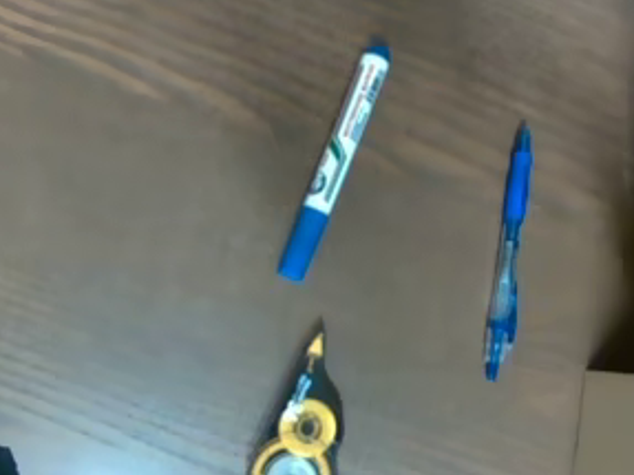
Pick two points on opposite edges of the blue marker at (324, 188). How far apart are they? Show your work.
Physical span ~ 13.8 cm
Edge pixels: (289, 278), (380, 46)
Span in the image = sqrt((380 - 289)**2 + (278 - 46)**2) = 249 px
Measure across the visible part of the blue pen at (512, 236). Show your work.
Physical span ~ 14.6 cm
Edge pixels: (495, 379), (526, 125)
Span in the image = sqrt((526 - 495)**2 + (379 - 125)**2) = 256 px
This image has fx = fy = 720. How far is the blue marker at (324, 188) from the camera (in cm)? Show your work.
Depth = focal length * physical span / span in the image = 720 * 13.8 / 249 = 39.9 cm
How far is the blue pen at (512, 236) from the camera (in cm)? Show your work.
Depth = focal length * physical span / span in the image = 720 * 14.6 / 256 = 41.1 cm
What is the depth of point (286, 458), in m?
0.362
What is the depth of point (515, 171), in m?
0.410
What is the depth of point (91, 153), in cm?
37.9
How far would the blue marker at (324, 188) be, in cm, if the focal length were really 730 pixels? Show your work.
Depth = focal length * physical span / span in the image = 730 * 13.8 / 249 = 40.5 cm
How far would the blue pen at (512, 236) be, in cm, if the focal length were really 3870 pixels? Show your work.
Depth = focal length * physical span / span in the image = 3870 * 14.6 / 256 = 220.7 cm
